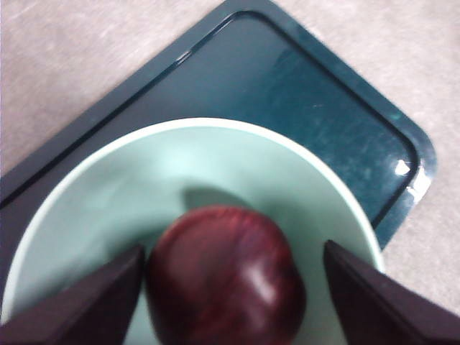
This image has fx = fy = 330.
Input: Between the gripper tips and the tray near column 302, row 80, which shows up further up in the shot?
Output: The tray near column 302, row 80
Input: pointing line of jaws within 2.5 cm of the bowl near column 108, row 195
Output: Nope
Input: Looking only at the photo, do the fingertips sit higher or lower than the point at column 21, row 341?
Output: Higher
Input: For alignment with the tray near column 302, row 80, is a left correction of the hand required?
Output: Nope
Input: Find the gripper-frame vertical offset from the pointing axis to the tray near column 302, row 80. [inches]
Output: Up 2.1 in
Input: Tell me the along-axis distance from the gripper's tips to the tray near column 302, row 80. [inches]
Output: Around 4.0 in
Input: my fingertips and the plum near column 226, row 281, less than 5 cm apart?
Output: Yep
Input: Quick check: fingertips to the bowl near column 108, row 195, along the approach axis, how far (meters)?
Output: Around 0.015 m
